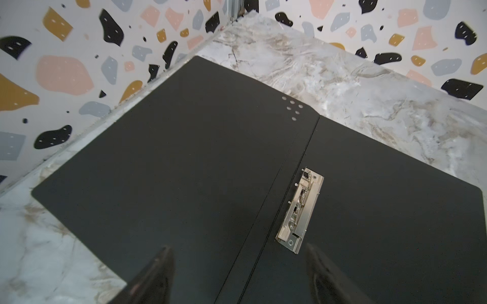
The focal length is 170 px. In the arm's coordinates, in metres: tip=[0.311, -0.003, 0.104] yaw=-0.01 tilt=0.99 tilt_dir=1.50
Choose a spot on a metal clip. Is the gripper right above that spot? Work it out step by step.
Metal clip: pixel (291, 232)
Where the gripper would land: (230, 261)
Offset right in the image ≈ 0.068 m
Offset up in the image ≈ 0.027 m
Image right, in the arm's axes = (cos(yaw), sin(yaw)) = (cos(-0.01), sin(-0.01)) = (1.000, -0.010)
Image up, in the arm's axes = (-sin(yaw), cos(yaw)) = (0.010, 1.000)
Move = offset right × image right + offset up × image up = 0.068 × (1.000, -0.010) + 0.027 × (0.010, 1.000) = (0.068, 0.026) m
Goal = tip + move = (0.311, -0.003) + (0.068, 0.026) = (0.379, 0.023) m
Length of the move = √(0.068² + 0.026²) = 0.073 m
Lined up (within 0.02 m)? 0.073 ≥ 0.02, so no
